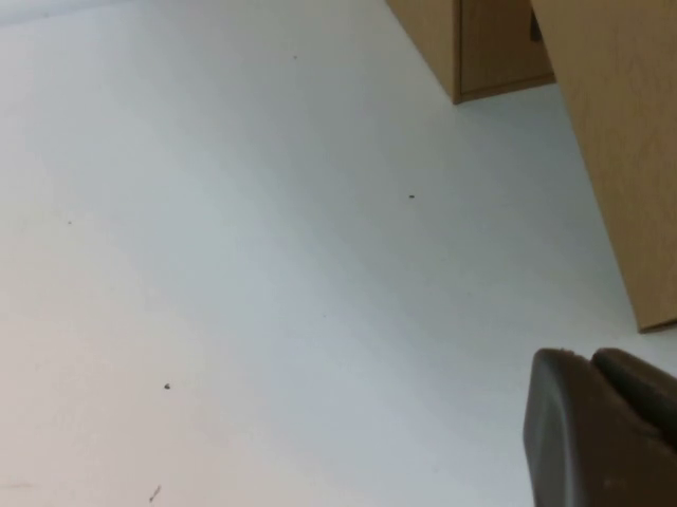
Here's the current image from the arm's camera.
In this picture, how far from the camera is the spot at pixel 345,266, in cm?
30.3 cm.

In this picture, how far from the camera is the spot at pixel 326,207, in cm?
33.7 cm.

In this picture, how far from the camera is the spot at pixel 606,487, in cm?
7.3 cm.

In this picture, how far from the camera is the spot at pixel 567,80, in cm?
27.1 cm.

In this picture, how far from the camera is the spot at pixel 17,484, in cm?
24.2 cm.

